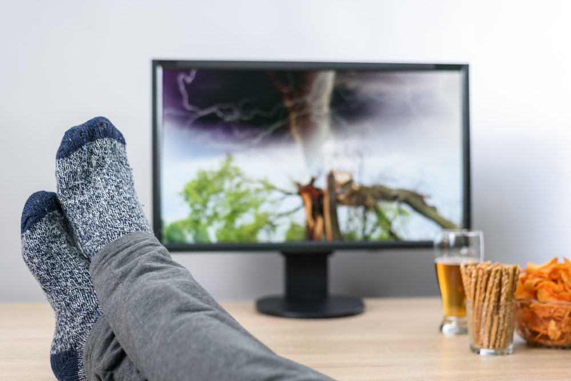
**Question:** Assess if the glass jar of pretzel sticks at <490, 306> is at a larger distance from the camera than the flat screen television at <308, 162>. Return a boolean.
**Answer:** False

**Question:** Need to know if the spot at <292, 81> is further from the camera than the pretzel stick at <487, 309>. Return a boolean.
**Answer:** True

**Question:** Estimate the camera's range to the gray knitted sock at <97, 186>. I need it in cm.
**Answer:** 103.6 centimeters.

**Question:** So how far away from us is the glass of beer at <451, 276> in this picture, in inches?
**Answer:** 42.1 inches.

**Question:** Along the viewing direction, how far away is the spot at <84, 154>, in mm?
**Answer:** 1050 millimeters.

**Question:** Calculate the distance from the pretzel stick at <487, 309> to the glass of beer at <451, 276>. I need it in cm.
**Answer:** 11.7 centimeters.

